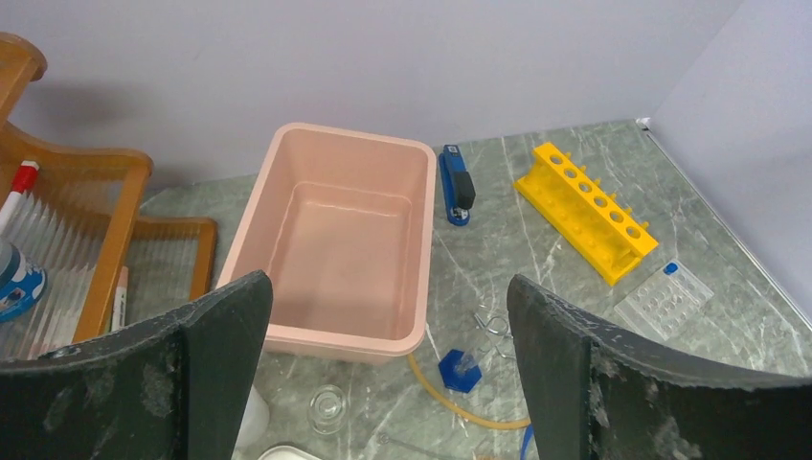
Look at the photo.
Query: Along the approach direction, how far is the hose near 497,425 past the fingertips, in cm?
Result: Roughly 5.7 centimetres.
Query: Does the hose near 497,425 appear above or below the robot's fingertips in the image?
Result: The hose near 497,425 appears below the robot's fingertips in the image.
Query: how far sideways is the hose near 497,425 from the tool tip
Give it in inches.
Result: Close to 4.7 inches to the right.
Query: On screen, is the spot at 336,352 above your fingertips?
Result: No.
